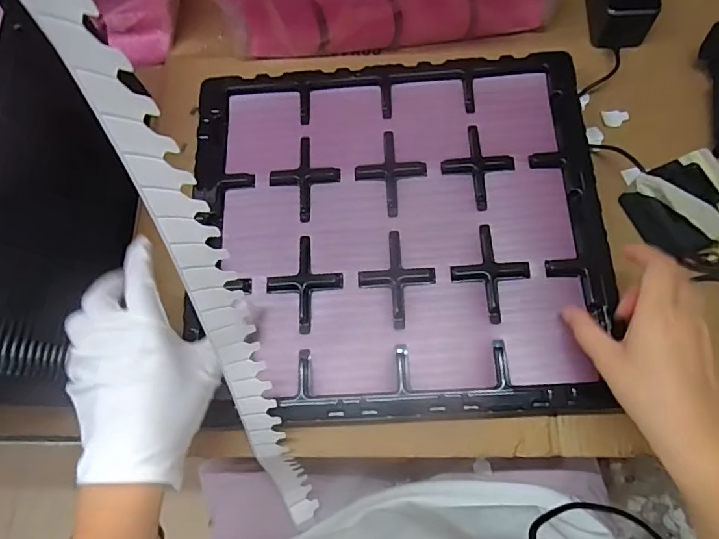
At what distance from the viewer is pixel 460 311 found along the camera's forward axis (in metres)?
0.410

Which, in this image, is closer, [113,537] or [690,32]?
[113,537]

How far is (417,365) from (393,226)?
0.129m

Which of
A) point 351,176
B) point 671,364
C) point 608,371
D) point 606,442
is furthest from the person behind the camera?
point 351,176

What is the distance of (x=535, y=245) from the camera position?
421 mm

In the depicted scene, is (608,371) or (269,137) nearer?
(608,371)

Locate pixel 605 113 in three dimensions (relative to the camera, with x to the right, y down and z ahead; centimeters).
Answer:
(25.2, -15.9, 47.9)

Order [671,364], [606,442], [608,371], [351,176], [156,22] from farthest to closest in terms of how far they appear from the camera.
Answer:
[156,22] → [351,176] → [606,442] → [608,371] → [671,364]

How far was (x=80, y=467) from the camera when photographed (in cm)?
32.1

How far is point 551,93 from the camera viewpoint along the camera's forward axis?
1.500 ft

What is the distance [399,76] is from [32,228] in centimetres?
34.5

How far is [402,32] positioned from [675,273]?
0.373 m

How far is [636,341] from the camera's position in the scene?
316mm

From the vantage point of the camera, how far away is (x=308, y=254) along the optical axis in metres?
0.439

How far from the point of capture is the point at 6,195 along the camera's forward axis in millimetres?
345

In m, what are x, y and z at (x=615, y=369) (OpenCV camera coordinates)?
(0.178, 0.069, 0.324)

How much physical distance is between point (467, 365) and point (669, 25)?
0.419m

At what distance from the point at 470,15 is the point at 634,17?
0.162m

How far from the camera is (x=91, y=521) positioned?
309mm

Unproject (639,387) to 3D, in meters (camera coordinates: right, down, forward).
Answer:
(0.185, 0.078, 0.308)

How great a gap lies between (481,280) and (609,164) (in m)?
0.190

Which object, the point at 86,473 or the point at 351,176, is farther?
the point at 351,176

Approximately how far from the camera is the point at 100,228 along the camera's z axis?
43.1 centimetres
